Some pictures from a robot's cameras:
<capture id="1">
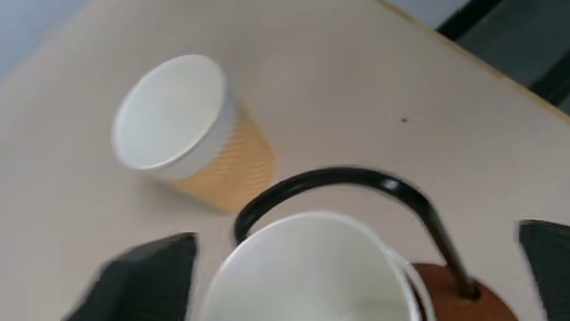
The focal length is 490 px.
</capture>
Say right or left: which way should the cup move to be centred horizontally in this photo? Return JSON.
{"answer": "right"}

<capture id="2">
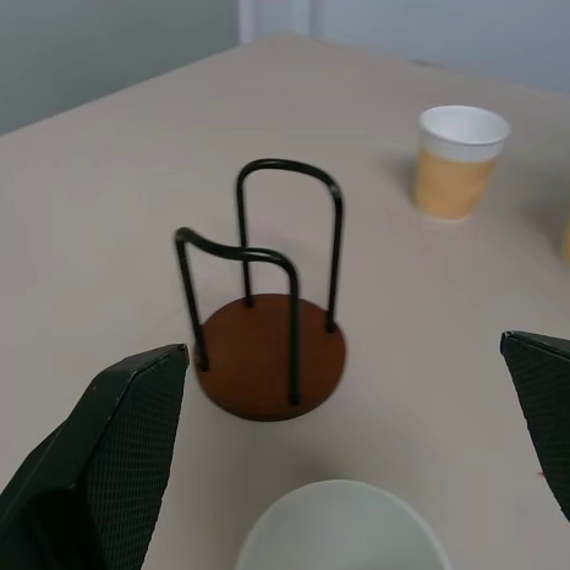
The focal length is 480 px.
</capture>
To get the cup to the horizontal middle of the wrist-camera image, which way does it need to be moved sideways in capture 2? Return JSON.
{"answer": "left"}

